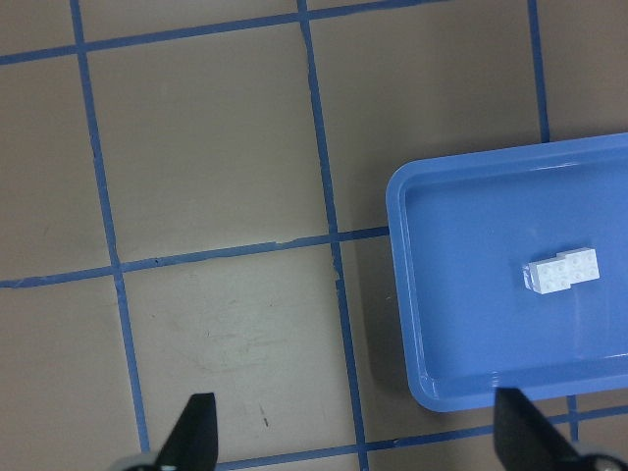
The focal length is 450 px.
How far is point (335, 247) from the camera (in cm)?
49.8
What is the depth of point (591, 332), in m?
0.500
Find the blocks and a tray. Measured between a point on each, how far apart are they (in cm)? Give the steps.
Blocks: at (562, 272), depth: about 47.6 cm
Tray: at (400, 294), depth: about 47.0 cm
Offset across the image: about 17.2 cm
Depth offset = 47.6 - 47.0 = 0.6 cm
Total distance = sqrt(offset across the image^2 + depth offset^2) = sqrt(17.2^2 + 0.6^2) = 17.2 cm
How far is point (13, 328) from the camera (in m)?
0.503
